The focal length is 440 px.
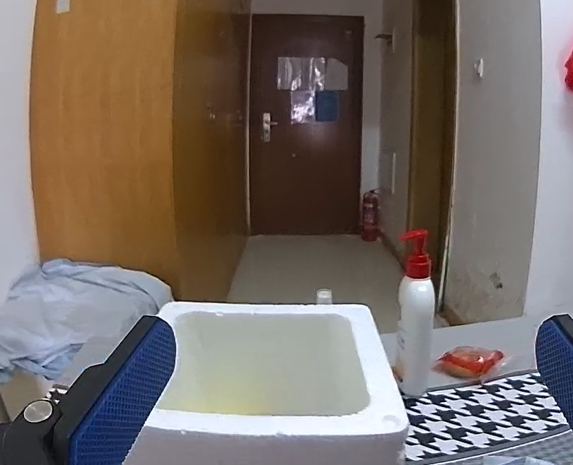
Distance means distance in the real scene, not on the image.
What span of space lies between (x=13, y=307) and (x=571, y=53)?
2.099 m

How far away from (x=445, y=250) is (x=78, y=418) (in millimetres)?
2345

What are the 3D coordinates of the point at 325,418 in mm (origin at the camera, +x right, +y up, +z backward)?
(18, -103, -224)

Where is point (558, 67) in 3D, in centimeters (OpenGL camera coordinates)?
(94.2, 57.1, -122.8)

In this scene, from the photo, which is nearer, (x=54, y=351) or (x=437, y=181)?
(x=54, y=351)

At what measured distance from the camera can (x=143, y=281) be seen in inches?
57.10

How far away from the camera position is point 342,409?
0.349 meters

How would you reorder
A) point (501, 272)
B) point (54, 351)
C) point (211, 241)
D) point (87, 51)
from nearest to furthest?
point (54, 351)
point (87, 51)
point (501, 272)
point (211, 241)

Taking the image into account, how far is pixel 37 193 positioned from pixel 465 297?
6.481ft

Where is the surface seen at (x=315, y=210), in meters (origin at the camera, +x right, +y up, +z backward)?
(0.267, 0.200, -4.058)

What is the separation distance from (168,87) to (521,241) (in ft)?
4.573

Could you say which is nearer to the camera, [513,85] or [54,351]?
[54,351]

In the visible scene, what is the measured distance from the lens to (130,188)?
146.5 centimetres

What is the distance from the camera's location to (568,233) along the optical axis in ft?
4.517

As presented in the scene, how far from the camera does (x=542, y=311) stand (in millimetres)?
1455

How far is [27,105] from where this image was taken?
1370 millimetres

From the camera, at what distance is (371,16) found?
142.23 inches

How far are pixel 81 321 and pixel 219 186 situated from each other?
4.659 ft

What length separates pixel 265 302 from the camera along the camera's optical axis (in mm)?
2630

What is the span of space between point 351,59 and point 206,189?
2.338m

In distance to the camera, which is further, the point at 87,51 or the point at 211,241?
the point at 211,241

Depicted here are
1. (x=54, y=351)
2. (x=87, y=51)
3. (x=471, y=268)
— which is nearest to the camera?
(x=54, y=351)

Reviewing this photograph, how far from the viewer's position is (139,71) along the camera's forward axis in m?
1.362
